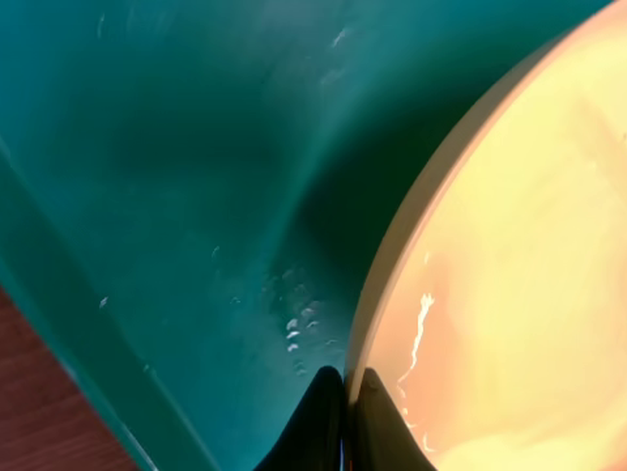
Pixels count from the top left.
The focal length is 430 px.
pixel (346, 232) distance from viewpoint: 15.5 centimetres
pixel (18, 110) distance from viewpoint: 13.0 centimetres
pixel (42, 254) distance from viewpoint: 13.8 centimetres
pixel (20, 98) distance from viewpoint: 12.9 centimetres
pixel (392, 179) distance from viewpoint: 15.2 centimetres
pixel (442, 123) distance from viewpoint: 14.8 centimetres
